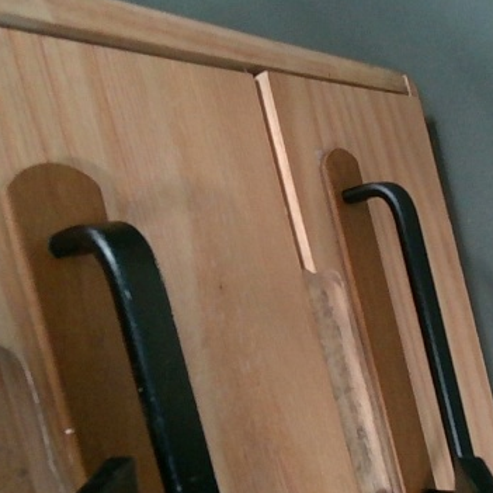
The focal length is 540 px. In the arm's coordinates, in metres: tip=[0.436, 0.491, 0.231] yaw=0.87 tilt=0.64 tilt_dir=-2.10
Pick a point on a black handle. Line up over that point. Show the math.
Black handle: pixel (158, 408)
Going straight down, the gripper lands at: (289, 467)
Offset right in the picture ≈ -0.008 m
Offset up in the picture ≈ 0.030 m
Picture right, in the arm's axes = (cos(yaw), sin(yaw)) = (cos(0.87), sin(0.87)) = (0.645, 0.764)
Picture up, in the arm's axes = (-sin(yaw), cos(yaw)) = (-0.764, 0.645)
Move = offset right * picture right + offset up * picture up = -0.008 * (0.645, 0.764) + 0.030 * (-0.764, 0.645) = (-0.028, 0.013) m
Target = tip + move = (0.436, 0.491) + (-0.028, 0.013) = (0.408, 0.504) m
Distance to move = sqrt((-0.028)^2 + 0.013^2) = 0.031 m
Lined up before moving (within 0.02 m)? 0.031 >= 0.02, so no
